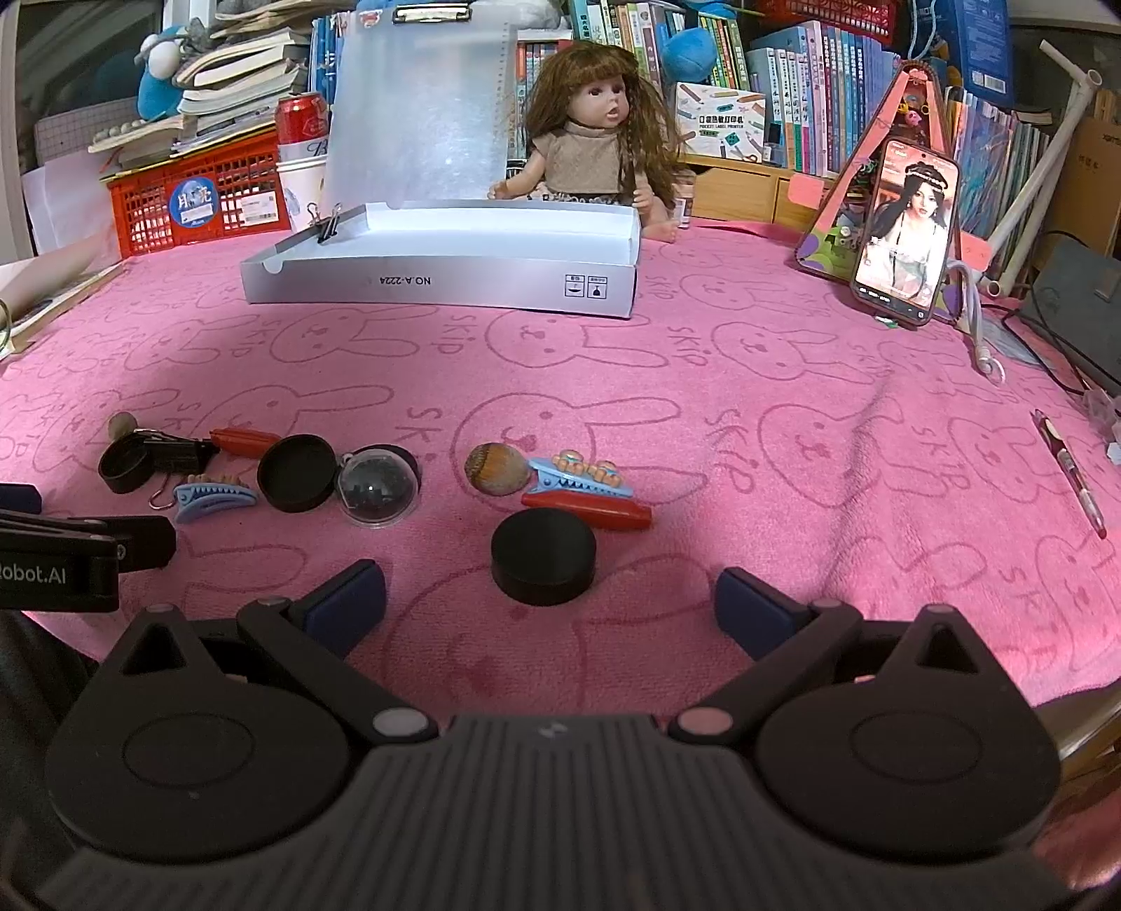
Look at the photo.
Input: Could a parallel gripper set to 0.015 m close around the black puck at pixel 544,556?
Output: No
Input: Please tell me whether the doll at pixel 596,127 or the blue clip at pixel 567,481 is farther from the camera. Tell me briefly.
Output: The farther one is the doll.
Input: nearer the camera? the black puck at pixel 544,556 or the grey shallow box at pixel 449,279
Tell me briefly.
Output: The black puck, I think.
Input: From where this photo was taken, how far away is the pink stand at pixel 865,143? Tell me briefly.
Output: That's 0.36 m.
